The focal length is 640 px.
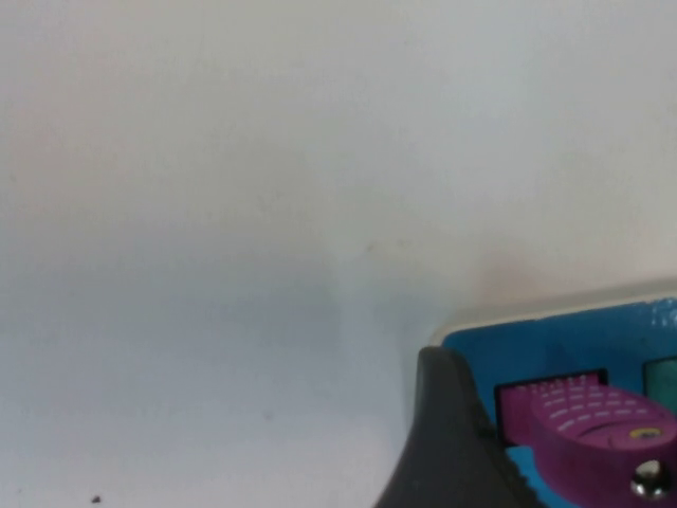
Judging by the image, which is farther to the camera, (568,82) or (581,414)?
(568,82)

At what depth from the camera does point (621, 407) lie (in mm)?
114

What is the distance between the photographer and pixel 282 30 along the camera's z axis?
0.138 meters

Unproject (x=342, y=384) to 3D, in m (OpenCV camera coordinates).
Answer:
(0.000, 0.028, 0.146)

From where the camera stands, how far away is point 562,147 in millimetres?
145

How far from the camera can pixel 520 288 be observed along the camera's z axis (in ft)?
0.481

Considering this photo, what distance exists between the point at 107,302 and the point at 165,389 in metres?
0.023

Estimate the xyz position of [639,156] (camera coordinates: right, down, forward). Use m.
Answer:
(0.068, -0.024, 0.147)

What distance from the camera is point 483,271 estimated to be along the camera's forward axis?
0.146 metres

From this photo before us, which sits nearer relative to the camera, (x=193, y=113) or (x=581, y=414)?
(x=581, y=414)

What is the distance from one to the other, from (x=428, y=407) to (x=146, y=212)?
3.14 inches

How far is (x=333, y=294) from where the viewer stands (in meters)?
0.144

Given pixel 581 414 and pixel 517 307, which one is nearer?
pixel 581 414

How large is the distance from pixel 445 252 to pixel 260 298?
1.68 inches

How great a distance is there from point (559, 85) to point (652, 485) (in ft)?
0.281

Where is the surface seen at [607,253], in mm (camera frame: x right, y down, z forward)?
(61, -2, 148)

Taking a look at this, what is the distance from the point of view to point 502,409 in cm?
13.2

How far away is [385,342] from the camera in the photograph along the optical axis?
145 mm

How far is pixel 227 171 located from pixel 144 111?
21 mm

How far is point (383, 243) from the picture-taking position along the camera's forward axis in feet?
0.471
